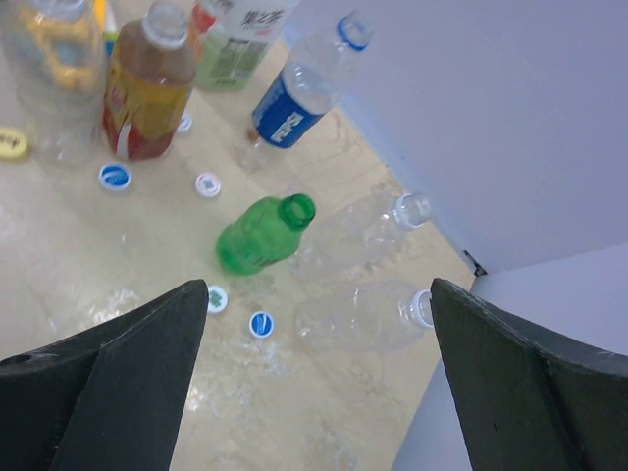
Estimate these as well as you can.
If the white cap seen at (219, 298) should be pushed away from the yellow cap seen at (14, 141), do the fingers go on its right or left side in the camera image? Left
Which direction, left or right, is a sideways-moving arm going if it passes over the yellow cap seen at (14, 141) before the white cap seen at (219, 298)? Right
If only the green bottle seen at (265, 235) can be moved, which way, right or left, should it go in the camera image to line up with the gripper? Right
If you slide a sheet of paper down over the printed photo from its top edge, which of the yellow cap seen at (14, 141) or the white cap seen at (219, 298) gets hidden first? The yellow cap
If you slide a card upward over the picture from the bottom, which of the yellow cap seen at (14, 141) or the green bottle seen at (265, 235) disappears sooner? The green bottle
